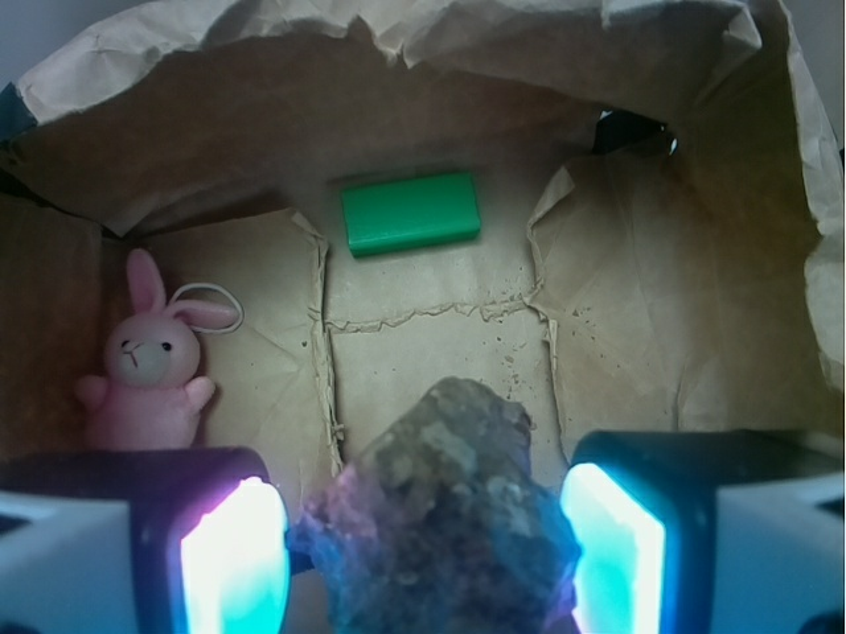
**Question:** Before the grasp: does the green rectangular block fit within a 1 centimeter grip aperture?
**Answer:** no

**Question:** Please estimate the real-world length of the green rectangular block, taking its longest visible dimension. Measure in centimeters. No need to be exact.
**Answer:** 6 centimeters

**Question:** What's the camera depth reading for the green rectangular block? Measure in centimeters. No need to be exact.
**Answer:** 21 centimeters

